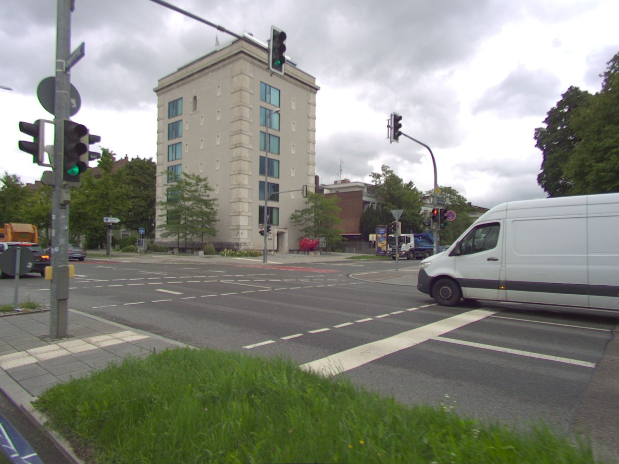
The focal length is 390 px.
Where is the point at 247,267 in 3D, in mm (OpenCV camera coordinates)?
(-5050, 2795, 31006)

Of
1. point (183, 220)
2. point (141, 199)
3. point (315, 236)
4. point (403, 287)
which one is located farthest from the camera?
point (141, 199)

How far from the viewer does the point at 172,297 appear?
439 inches

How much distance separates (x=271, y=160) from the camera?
4581cm

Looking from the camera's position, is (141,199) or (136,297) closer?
(136,297)

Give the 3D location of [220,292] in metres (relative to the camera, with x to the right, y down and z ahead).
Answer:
(-2.92, 1.93, 12.63)

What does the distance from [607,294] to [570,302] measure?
2.15ft

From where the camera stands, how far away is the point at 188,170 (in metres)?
48.3

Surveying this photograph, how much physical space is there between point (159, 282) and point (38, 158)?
1122 cm

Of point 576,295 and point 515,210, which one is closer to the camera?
point 576,295

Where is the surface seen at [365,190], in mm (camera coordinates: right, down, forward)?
(9681, -6960, 67226)

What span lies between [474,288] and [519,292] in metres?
1.03

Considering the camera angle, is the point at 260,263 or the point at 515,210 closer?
the point at 515,210

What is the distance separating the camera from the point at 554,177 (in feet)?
95.3

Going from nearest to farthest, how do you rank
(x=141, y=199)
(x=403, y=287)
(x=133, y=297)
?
(x=133, y=297) → (x=403, y=287) → (x=141, y=199)

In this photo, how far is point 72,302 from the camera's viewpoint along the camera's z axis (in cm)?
962

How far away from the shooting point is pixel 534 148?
3254cm

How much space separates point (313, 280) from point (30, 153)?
50.0 ft

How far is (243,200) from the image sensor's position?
139 feet

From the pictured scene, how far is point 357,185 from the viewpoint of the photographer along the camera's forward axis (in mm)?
65247

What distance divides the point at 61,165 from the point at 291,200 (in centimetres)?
4296

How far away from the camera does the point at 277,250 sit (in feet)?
151

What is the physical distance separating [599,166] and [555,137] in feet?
39.4
